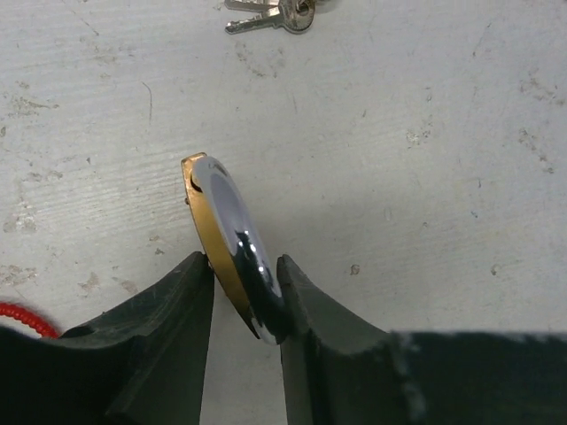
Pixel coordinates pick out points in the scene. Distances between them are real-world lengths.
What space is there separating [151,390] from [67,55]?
0.535 feet

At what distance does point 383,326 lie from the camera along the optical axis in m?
0.194

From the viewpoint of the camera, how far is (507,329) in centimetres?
20.9

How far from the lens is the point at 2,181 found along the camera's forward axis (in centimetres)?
15.8

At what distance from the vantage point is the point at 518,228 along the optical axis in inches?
8.37

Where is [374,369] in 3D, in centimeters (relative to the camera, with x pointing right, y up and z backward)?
(0.7, -1.3, -3.2)

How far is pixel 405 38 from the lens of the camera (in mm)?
202

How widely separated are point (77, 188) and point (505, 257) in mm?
217

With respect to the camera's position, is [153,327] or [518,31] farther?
[518,31]

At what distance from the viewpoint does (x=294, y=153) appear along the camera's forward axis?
0.187 metres

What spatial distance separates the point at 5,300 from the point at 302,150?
0.492 ft

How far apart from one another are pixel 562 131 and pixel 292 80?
6.02 inches

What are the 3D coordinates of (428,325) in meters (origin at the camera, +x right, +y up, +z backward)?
(0.073, -0.057, -0.199)

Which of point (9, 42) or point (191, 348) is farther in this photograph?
point (9, 42)

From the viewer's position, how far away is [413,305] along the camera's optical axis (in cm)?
19.8

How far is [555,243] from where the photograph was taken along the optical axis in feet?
0.712

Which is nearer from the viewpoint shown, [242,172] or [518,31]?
[242,172]
